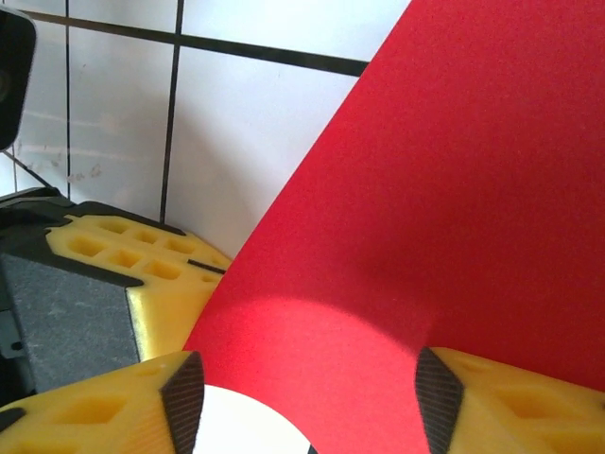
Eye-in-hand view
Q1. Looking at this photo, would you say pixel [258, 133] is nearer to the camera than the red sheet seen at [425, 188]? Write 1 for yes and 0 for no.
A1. 0

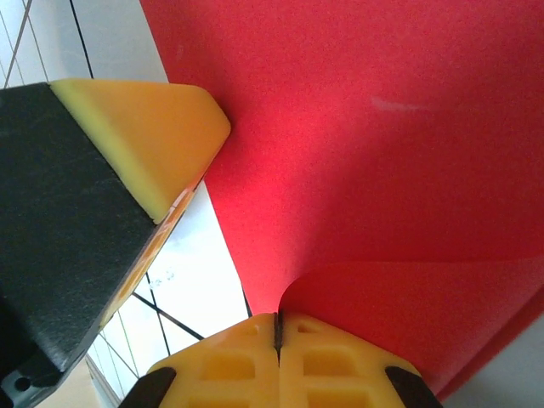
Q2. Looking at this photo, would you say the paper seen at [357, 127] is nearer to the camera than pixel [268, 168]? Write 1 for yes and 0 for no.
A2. 1

